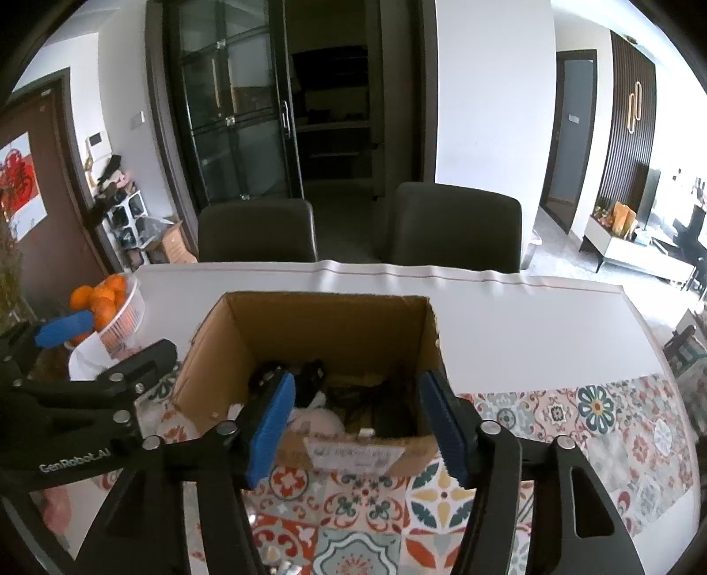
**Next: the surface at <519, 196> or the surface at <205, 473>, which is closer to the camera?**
Out of the surface at <519, 196> and the surface at <205, 473>, closest to the camera is the surface at <205, 473>.

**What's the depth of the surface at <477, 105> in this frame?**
Measured from the camera, the surface at <477, 105> is 35.4 inches away.

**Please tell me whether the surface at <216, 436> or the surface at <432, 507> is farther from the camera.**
Of the pair the surface at <216, 436> and the surface at <432, 507>, the one farther out is the surface at <432, 507>.

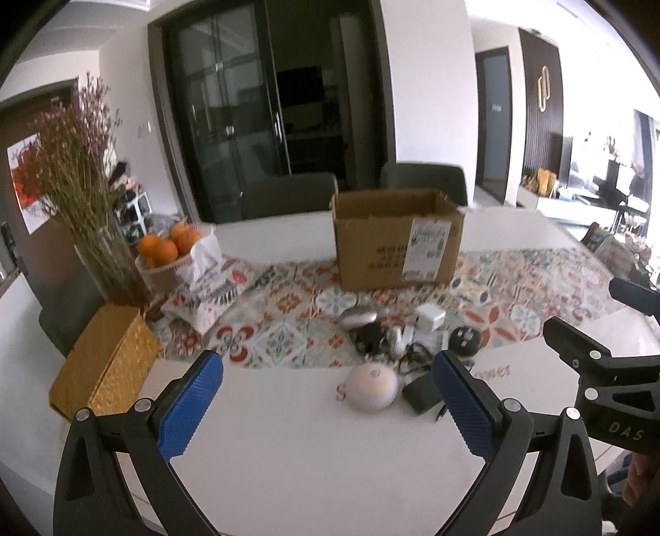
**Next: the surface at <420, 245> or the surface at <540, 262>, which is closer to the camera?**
Out of the surface at <420, 245> and the surface at <540, 262>, closest to the camera is the surface at <420, 245>.

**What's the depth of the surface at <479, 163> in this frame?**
Measured from the camera, the surface at <479, 163> is 122.4 inches away.

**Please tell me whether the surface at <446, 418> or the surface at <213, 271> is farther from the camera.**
Of the pair the surface at <446, 418> and the surface at <213, 271>, the one farther out is the surface at <213, 271>.

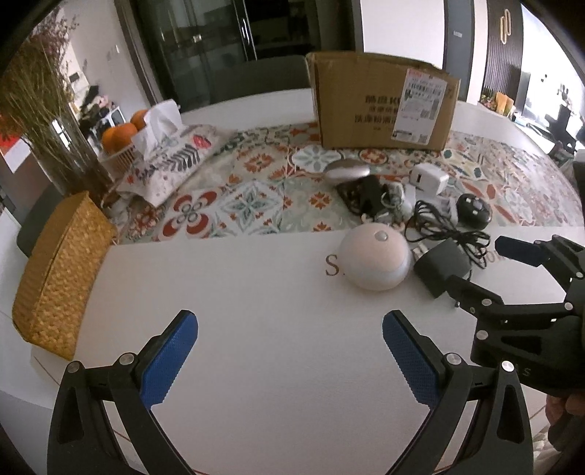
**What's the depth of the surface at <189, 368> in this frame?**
Measured from the camera, the surface at <189, 368> is 7.2 inches away.

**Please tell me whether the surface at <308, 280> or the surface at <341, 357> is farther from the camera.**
Of the pair the surface at <308, 280> and the surface at <341, 357>, the one farther out is the surface at <308, 280>.

